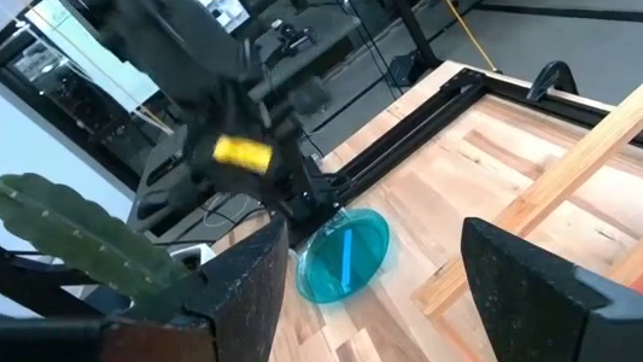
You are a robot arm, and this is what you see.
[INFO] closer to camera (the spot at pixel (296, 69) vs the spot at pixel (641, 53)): spot at pixel (296, 69)
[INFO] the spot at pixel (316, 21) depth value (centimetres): 105
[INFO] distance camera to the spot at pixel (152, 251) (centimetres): 49
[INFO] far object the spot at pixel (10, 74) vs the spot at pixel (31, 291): spot at pixel (10, 74)
